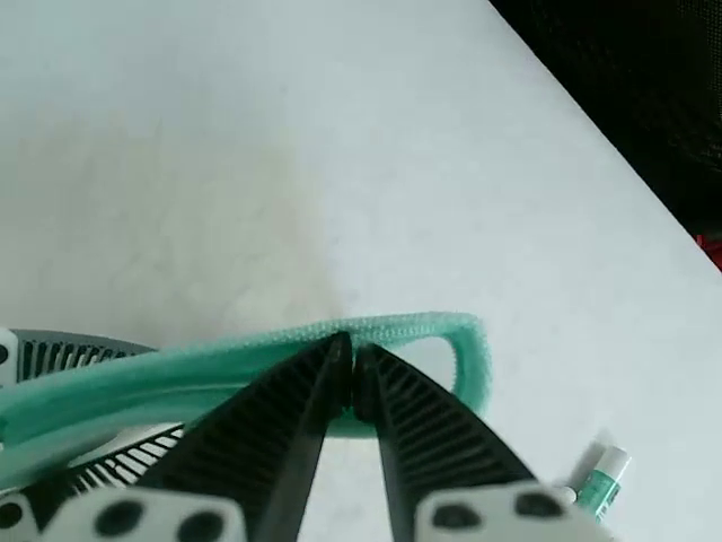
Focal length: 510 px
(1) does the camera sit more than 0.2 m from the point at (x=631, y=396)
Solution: yes
